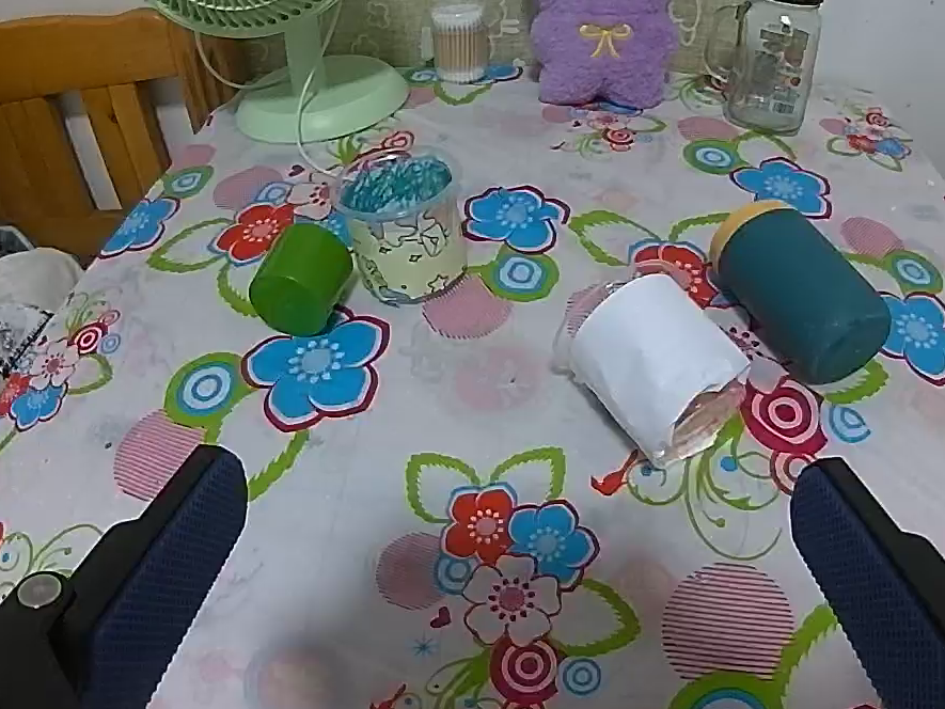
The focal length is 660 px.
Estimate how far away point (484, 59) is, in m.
0.652
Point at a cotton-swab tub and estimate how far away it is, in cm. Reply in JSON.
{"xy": [457, 41], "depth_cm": 63.0}
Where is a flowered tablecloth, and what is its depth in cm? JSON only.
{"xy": [508, 396], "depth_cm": 33.8}
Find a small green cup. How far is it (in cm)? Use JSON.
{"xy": [300, 281], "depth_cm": 34.8}
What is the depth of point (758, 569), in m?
0.254
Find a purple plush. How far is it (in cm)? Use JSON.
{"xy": [599, 1], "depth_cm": 54.8}
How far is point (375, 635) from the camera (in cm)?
23.6
